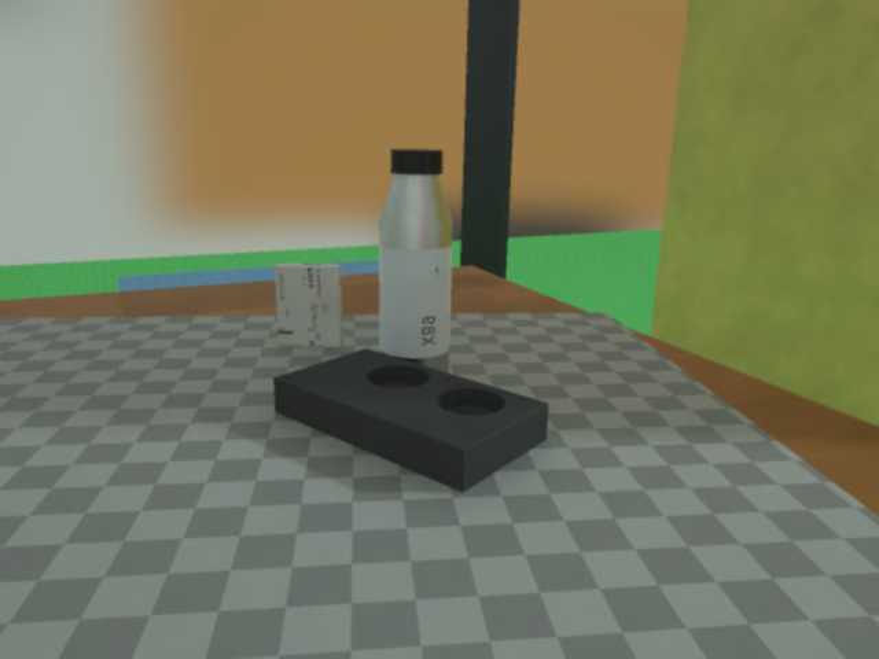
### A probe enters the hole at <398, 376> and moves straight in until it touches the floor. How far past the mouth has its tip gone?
About 0.01 metres

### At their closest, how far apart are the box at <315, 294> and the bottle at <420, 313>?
About 0.04 metres

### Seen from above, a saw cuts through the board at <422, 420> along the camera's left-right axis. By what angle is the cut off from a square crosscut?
About 51 deg

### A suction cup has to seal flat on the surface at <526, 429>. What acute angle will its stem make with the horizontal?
About 0 deg

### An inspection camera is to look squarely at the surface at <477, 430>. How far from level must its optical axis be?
About 90 deg

